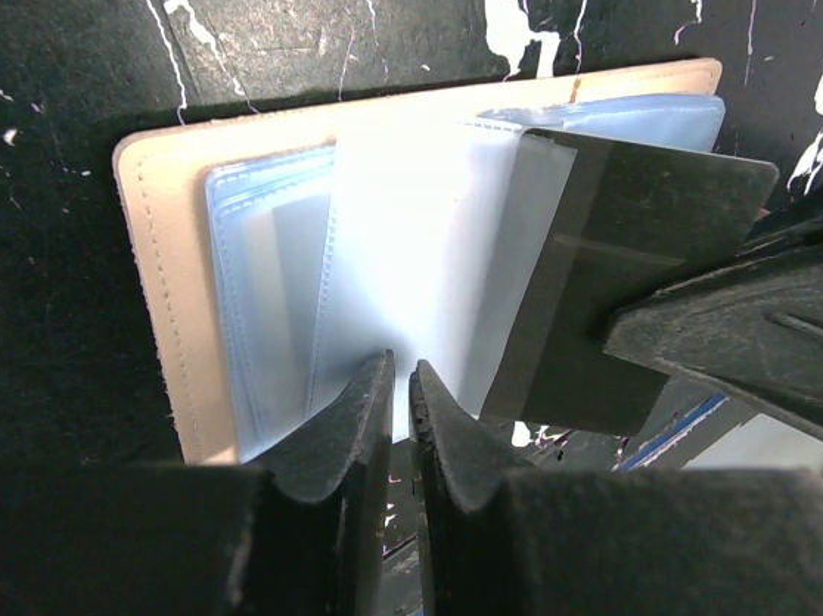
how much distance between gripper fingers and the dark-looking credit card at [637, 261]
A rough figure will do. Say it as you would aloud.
Sixty-three millimetres.
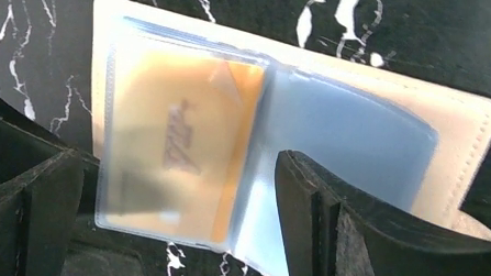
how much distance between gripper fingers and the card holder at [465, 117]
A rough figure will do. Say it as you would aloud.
Ninety-three millimetres.
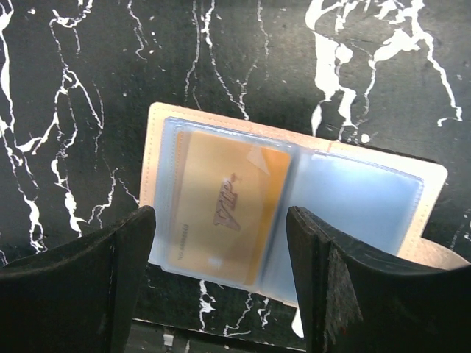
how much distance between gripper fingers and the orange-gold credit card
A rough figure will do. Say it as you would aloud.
Fourteen millimetres.
